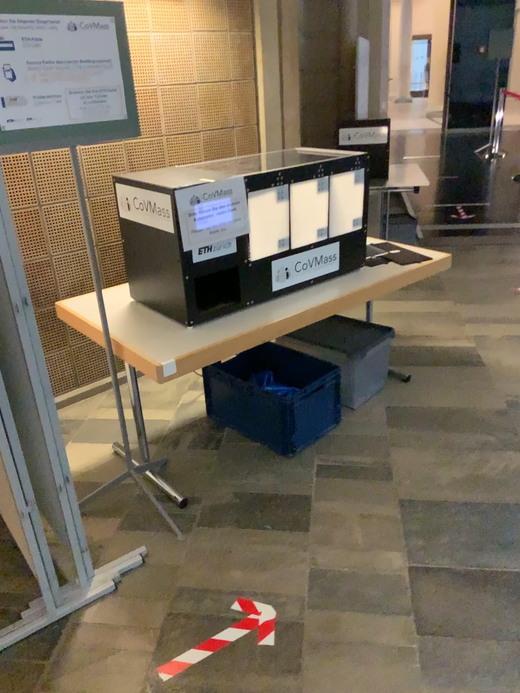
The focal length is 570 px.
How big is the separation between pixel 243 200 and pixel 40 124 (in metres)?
0.75

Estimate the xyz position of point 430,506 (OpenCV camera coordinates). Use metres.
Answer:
(0.67, 0.65, 2.25)

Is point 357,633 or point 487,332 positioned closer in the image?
point 357,633

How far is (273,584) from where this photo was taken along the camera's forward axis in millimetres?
1938

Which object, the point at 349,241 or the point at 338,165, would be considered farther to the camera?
the point at 349,241

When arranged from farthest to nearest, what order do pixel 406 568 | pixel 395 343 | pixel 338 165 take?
pixel 395 343 → pixel 338 165 → pixel 406 568

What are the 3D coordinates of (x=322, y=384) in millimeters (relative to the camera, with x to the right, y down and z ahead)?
(297, 213, 2691)

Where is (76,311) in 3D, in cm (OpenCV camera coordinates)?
(-77, -12, 242)

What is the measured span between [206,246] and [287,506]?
3.53 feet

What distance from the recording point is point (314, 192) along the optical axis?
2.38 metres

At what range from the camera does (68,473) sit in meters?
1.99

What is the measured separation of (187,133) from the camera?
10.6ft

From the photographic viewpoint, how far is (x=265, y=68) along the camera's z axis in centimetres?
347

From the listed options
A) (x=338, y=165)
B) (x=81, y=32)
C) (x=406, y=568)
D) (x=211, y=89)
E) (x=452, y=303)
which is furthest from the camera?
(x=452, y=303)

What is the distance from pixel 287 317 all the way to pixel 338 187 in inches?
25.2

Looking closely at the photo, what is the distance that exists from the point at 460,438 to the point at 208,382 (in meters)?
1.22

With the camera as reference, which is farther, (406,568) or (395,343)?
(395,343)

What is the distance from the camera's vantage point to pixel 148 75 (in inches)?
116

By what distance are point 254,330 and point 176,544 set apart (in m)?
0.85

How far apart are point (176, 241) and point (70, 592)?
124 centimetres

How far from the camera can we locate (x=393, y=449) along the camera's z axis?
103 inches

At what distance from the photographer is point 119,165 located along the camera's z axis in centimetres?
300

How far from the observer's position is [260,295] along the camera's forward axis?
2.34m
